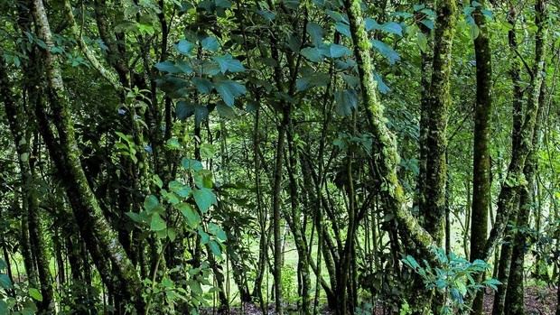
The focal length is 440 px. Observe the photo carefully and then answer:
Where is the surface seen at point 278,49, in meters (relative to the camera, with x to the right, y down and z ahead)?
(-0.01, -0.73, 2.97)

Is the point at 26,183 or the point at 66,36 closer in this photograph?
the point at 66,36

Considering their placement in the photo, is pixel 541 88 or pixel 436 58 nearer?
pixel 436 58

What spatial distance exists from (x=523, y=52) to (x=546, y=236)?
235 cm

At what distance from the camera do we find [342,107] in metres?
2.39

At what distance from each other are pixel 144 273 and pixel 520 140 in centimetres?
291

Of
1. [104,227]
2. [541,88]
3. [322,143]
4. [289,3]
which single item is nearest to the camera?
[104,227]

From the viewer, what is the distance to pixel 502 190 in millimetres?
3346

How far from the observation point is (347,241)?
3.45m

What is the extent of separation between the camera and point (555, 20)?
3781 mm

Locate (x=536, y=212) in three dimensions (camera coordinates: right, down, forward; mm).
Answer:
(4019, 862, 6930)

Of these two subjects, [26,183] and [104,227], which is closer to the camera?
[104,227]

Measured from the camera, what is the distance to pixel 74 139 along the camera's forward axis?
2189 mm

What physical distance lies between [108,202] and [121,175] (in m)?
0.27

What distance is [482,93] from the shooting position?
340 centimetres

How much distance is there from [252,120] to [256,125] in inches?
105

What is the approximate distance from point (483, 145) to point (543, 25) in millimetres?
1229

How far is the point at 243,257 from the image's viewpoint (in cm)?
457

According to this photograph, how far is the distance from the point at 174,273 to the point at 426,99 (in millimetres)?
1961

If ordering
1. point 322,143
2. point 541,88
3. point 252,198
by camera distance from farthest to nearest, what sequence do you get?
point 252,198 > point 541,88 > point 322,143

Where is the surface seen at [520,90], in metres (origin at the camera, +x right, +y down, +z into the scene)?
(2.58, -0.72, 4.75)

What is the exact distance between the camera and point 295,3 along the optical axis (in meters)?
2.59

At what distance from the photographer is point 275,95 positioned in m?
2.72
